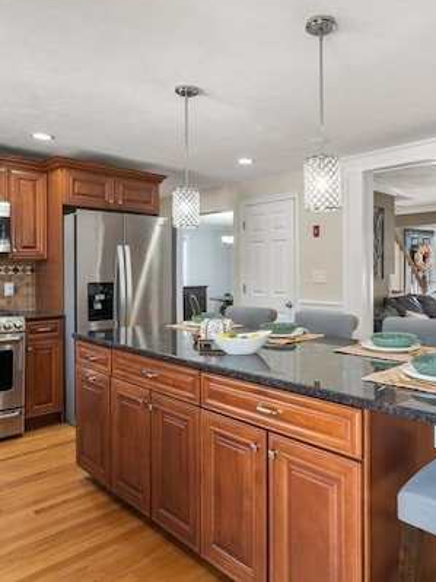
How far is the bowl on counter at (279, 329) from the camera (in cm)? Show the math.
Edge pixels: (261, 327), (296, 328)
Real size ≈ 19.4 cm
Apparent size = √((296 − 261)² + (328 − 327)²) = 35 px
Focal length ≈ 470 px
Depth = focal length × real size ÷ apparent size = 470 × 19.4 ÷ 35 = 260.5 cm
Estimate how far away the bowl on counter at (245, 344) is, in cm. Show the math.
Edge pixels: (212, 340), (269, 337)
Real size ≈ 25.0 cm
Apparent size = √((269 − 212)² + (340 − 337)²) = 57 px
Depth = focal length × real size ÷ apparent size = 470 × 25.0 ÷ 57 = 206.1 cm
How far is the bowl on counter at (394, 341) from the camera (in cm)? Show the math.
Edge pixels: (370, 340), (417, 340)
Real size ≈ 21.2 cm
Apparent size = 417 − 370 = 47 px
Depth = focal length × real size ÷ apparent size = 470 × 21.2 ÷ 47 = 212.0 cm
